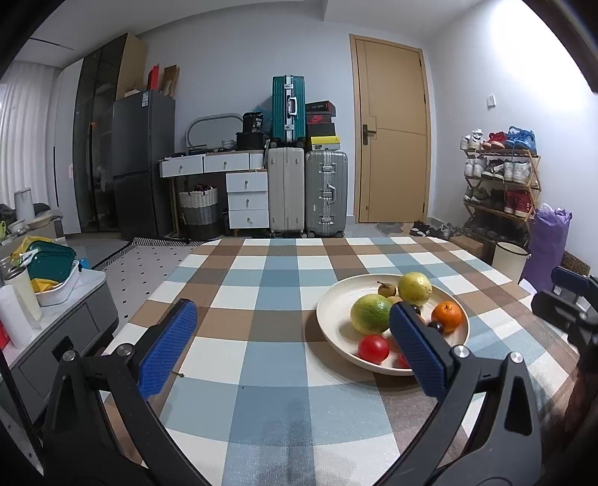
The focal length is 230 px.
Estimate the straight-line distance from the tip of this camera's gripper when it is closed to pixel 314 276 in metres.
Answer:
0.277

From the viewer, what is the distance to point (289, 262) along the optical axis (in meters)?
0.461

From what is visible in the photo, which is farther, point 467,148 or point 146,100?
point 146,100

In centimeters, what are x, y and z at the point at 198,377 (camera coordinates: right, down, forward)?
(-9.3, 14.1, 18.1)

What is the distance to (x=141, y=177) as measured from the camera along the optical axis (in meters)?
1.740

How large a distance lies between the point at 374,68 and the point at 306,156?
4.755ft

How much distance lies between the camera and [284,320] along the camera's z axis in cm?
28.2

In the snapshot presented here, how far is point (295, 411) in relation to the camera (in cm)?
15.3

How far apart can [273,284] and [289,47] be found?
8.410ft

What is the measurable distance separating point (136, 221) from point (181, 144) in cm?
95.4

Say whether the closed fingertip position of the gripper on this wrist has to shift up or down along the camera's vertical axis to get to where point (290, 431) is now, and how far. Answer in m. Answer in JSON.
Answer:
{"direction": "down", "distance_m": 0.122}

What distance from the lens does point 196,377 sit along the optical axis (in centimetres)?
18.0

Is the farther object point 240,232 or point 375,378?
point 240,232

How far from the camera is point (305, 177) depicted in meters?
1.855

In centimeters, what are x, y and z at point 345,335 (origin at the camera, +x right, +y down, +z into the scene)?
(6.1, 11.8, 24.6)

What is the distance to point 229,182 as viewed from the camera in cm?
183.2

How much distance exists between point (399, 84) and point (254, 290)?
2746 mm

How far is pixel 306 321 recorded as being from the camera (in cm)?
27.9

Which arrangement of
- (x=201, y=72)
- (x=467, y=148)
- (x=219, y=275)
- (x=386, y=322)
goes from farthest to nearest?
(x=201, y=72) → (x=467, y=148) → (x=219, y=275) → (x=386, y=322)

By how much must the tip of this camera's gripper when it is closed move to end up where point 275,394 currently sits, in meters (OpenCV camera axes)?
(-0.015, 0.110, 0.040)

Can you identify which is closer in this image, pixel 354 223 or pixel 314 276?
pixel 314 276

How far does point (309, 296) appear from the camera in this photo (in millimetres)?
338

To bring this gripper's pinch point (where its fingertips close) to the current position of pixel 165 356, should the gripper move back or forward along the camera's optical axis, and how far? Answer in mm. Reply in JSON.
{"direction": "back", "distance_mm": 60}

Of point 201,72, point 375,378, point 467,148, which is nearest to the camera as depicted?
point 375,378

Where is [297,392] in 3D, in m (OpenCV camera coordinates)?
(0.005, 0.145, 0.173)

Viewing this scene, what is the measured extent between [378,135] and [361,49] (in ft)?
3.500

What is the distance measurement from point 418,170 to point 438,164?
11.12 inches
